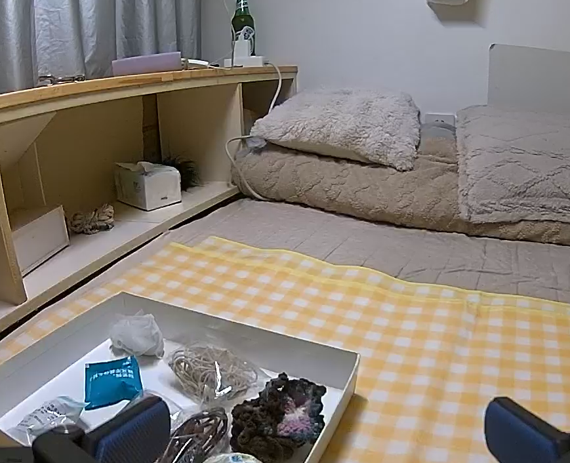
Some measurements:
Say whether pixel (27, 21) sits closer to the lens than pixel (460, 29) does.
yes
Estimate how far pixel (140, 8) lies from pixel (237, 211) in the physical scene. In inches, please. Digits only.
25.7
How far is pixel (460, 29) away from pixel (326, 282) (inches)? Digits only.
35.0
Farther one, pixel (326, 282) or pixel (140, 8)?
pixel (140, 8)
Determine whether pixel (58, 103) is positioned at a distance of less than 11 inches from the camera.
no
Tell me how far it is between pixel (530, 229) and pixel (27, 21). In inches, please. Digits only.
45.2
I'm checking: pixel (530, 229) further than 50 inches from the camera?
no
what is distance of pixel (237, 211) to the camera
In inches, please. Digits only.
42.0
